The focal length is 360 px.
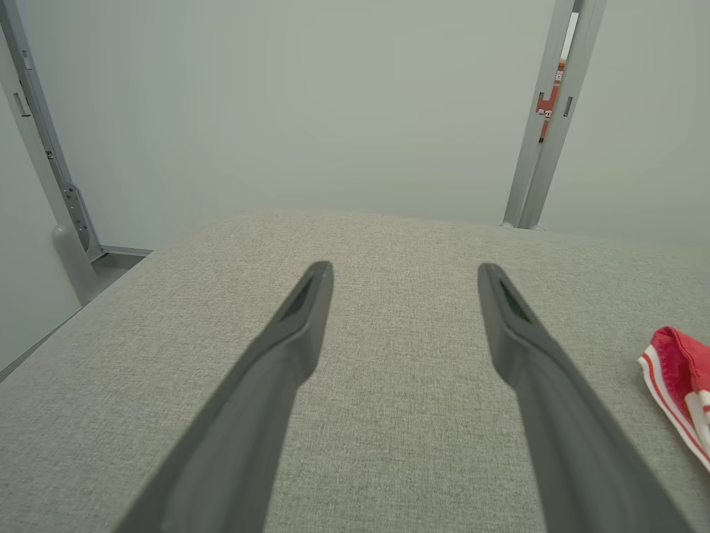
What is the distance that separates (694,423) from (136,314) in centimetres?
40.1

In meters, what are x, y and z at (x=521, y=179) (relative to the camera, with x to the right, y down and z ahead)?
(0.337, -0.177, 0.695)

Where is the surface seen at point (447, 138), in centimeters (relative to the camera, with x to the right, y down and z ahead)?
(18.0, -24.8, 67.5)

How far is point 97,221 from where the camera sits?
91.2 centimetres

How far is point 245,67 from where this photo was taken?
0.671 m

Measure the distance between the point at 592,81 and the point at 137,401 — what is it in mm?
771

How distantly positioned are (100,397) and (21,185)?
21.45 inches

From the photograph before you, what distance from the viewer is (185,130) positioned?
755 millimetres

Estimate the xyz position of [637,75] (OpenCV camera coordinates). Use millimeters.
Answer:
(496, -336, 560)

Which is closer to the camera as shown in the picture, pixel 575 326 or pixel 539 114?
pixel 575 326

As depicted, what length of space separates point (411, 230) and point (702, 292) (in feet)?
1.005

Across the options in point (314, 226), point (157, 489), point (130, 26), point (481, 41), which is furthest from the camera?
point (130, 26)

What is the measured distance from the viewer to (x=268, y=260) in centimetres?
36.6

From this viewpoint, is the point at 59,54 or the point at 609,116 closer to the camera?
the point at 609,116

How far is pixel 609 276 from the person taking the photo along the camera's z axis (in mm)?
340

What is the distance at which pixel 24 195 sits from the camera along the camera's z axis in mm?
601

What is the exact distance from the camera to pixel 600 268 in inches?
13.91

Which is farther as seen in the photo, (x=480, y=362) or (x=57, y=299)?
(x=57, y=299)

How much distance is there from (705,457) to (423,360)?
0.172 metres

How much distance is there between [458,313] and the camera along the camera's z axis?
291 millimetres

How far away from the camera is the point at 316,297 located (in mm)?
91

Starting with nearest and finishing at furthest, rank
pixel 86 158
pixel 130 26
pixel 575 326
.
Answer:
1. pixel 575 326
2. pixel 130 26
3. pixel 86 158

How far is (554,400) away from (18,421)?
30.0 cm
